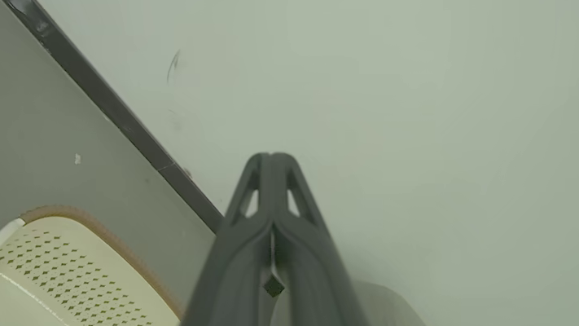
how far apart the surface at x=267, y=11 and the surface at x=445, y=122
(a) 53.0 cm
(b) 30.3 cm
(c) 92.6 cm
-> b
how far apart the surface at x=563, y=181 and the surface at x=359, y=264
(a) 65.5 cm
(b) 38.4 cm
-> b
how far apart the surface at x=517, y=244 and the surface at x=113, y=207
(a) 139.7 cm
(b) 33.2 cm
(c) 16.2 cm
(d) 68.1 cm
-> d
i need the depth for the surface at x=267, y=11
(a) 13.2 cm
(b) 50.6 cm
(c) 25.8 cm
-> b
